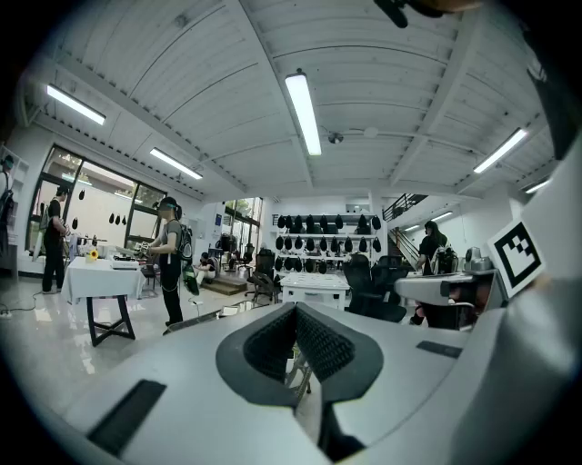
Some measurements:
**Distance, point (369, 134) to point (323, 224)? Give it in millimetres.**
Best guess: 1631 mm.

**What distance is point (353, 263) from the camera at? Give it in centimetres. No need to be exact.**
It's about 159 cm away.

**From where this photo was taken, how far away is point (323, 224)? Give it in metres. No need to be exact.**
2.52 m.

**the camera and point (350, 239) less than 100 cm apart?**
Nope

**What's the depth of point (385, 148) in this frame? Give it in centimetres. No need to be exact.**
Roughly 188 cm.

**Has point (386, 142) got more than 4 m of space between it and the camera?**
Nope

